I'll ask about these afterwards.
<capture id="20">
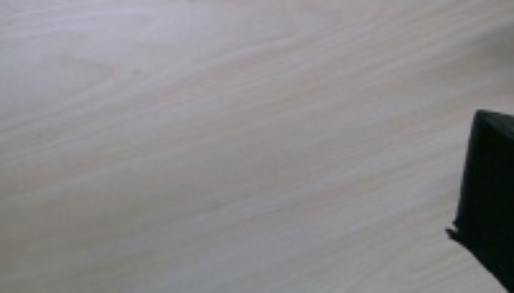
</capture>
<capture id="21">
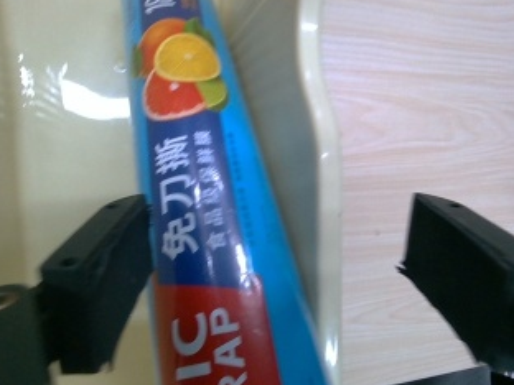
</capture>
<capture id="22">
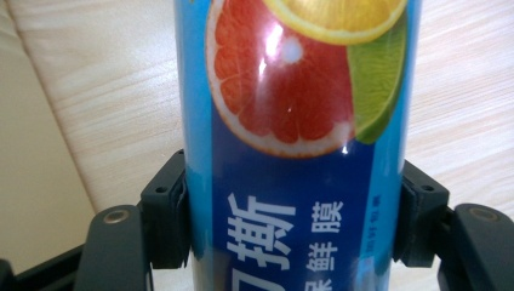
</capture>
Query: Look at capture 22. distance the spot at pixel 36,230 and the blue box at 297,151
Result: 15.7 centimetres
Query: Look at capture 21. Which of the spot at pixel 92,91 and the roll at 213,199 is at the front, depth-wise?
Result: the roll at 213,199
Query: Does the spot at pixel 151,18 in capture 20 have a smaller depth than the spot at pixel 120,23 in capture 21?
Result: no
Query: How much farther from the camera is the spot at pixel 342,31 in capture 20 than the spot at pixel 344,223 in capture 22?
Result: 28.4 centimetres
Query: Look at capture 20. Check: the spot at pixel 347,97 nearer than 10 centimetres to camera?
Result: no
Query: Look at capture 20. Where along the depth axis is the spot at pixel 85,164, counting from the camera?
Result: 27.5 centimetres
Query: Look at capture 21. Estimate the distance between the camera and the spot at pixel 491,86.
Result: 34.2 centimetres
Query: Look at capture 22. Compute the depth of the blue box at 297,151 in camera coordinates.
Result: 5.5 centimetres
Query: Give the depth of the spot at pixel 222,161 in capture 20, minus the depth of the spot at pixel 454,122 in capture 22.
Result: 12.8 centimetres
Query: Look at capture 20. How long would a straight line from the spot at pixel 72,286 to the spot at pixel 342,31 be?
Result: 21.3 centimetres
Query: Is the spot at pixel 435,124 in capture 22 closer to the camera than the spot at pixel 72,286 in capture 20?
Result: yes
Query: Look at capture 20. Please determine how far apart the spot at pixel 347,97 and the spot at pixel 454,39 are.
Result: 9.3 centimetres
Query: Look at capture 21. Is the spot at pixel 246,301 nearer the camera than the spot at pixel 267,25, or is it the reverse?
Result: the spot at pixel 246,301
